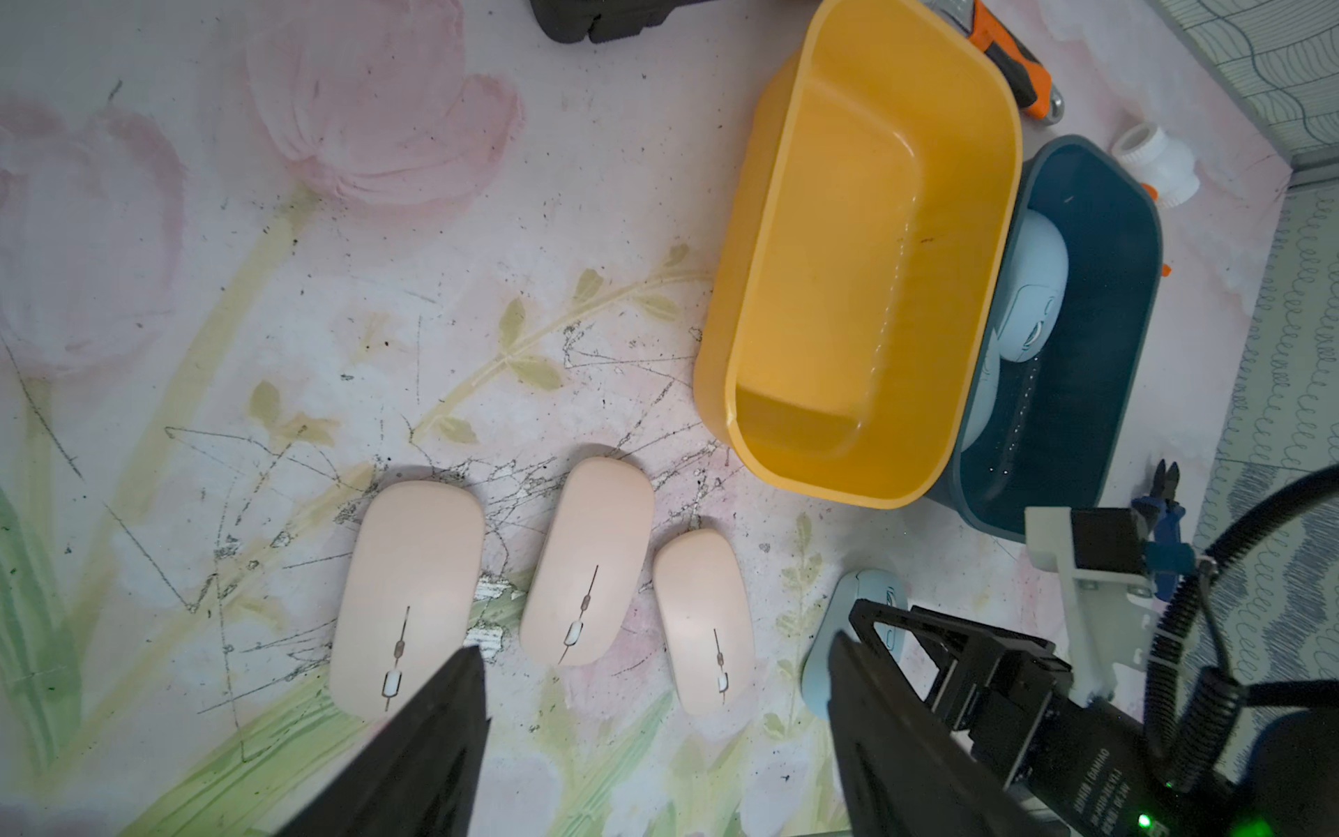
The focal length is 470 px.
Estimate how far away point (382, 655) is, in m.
0.22
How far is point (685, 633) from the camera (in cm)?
27.8
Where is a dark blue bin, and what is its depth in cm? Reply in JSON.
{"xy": [1039, 457], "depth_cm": 37.8}
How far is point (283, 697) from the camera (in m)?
0.23
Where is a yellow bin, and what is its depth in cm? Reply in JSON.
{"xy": [858, 271], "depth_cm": 31.9}
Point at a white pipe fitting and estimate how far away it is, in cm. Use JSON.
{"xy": [1151, 155], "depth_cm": 38.3}
